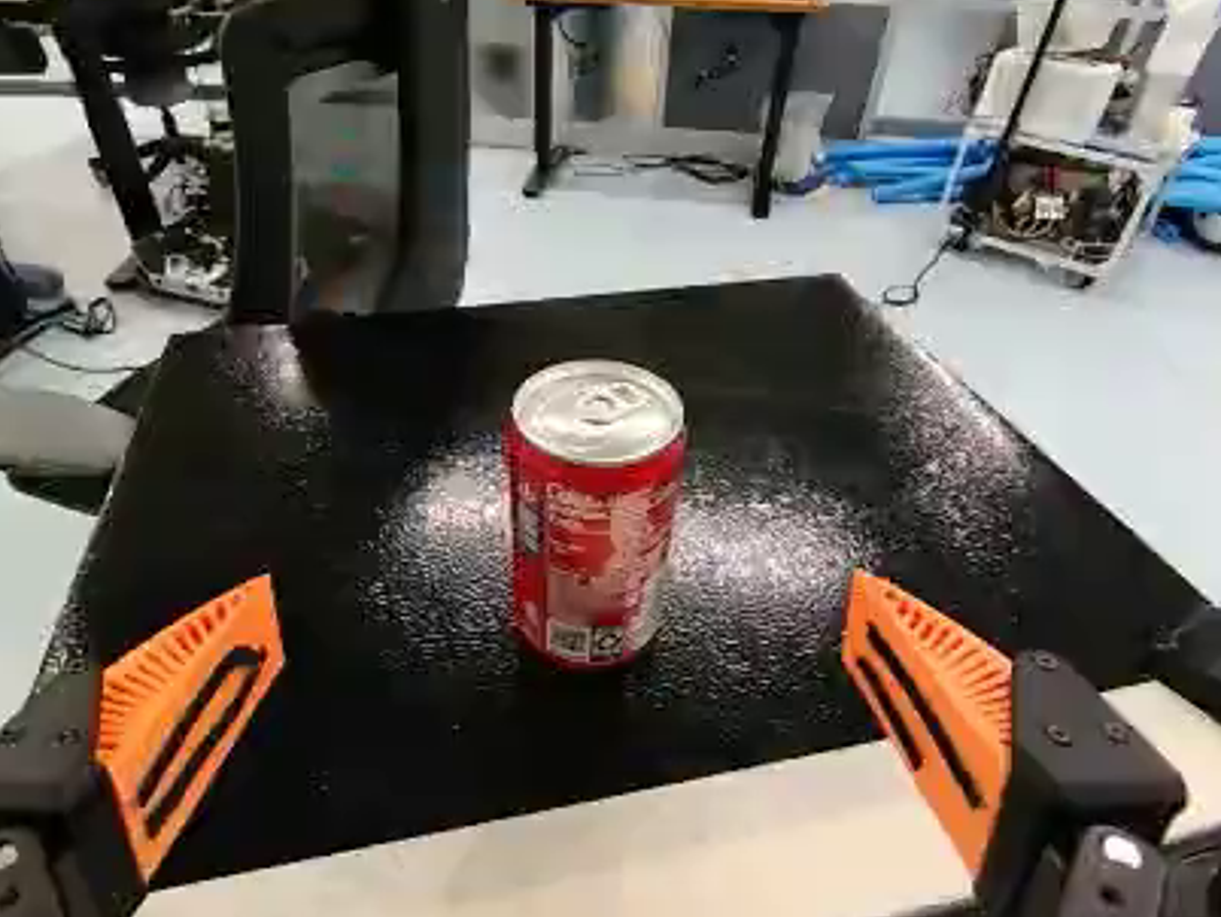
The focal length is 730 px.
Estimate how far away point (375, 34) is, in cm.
57.1
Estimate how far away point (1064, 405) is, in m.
1.843
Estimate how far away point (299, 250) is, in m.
0.586
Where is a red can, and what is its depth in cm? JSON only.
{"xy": [596, 435], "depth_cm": 22.0}
